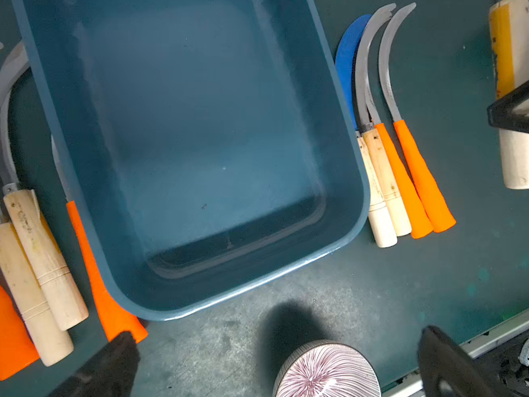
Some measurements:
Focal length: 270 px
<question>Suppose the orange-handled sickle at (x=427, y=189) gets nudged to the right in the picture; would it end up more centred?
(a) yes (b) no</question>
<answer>b</answer>
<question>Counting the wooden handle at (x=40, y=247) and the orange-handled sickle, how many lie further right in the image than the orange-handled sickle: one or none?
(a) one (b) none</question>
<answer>b</answer>
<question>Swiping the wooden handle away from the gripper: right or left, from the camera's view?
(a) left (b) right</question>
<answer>a</answer>
